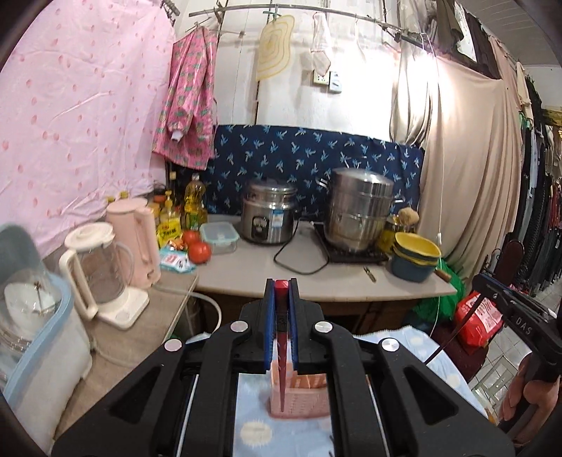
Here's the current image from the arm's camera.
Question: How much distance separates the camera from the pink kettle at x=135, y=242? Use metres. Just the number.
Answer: 0.48

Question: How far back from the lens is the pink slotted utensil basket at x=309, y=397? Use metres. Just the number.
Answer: 0.27

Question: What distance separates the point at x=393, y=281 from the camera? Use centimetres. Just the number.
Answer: 76

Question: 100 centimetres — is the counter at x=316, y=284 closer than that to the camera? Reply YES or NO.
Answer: YES.

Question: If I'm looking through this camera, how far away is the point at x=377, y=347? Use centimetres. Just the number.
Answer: 7

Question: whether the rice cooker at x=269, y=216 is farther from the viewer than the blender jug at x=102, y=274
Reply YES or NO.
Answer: YES.

